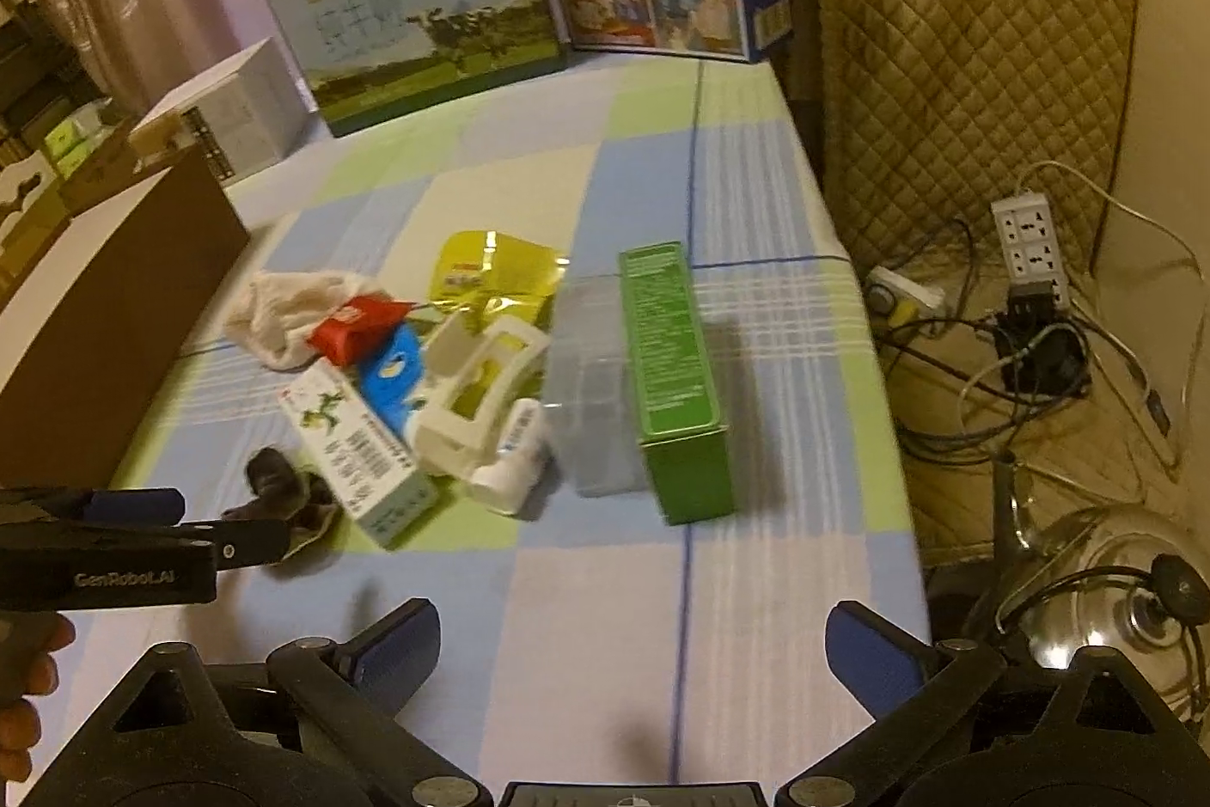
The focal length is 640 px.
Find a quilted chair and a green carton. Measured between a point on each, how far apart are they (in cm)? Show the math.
Quilted chair: pixel (962, 48), depth ≈ 53.7 cm
Green carton: pixel (678, 374), depth ≈ 23.8 cm
Gap across the image ≈ 53.9 cm
Depth gap = 53.7 − 23.8 = 29.9 cm
Straight-line distance = √(gap across the image² + depth gap²) = √(53.9² + 29.9²) = 61.6 cm
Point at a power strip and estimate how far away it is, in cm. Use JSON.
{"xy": [1029, 237], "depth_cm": 63.8}
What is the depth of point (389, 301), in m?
0.391
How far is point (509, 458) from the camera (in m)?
0.270
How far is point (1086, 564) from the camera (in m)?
0.354
